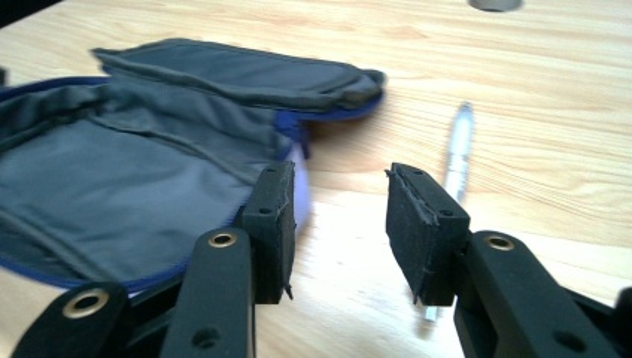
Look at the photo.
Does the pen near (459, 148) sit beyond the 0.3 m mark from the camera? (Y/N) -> N
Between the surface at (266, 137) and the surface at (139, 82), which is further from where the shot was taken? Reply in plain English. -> The surface at (139, 82), by depth.
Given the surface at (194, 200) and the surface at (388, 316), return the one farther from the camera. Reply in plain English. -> The surface at (194, 200) is further.
